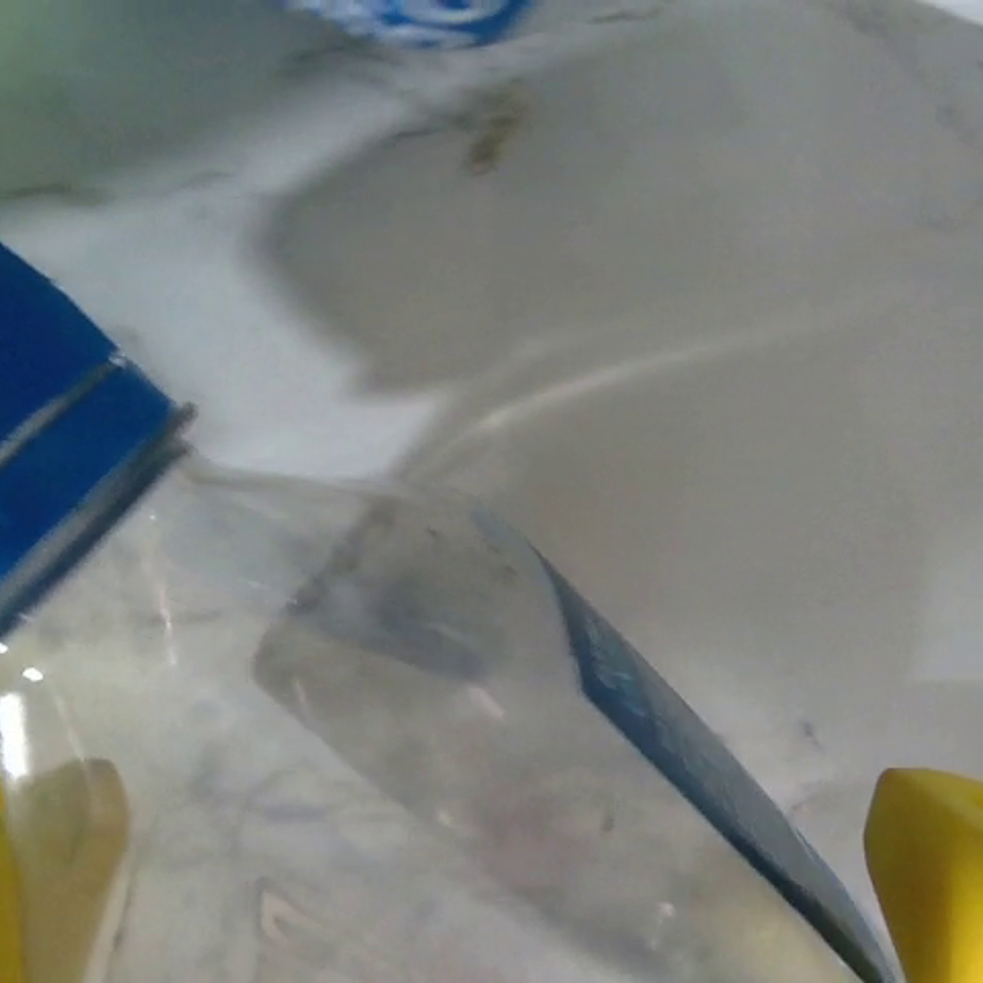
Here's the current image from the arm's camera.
What forward distance along the gripper's axis separates the fingertips from the blue-capped bottle at column 515, row 809, in mm? Answer in a sentence.
Answer: I'd say 19 millimeters.
Alignment to the blue-capped bottle at column 515, row 809, two components please: lateral and vertical. Measure in mm. Answer in a sentence.
Answer: That's 2 millimeters to the right and 20 millimeters down.
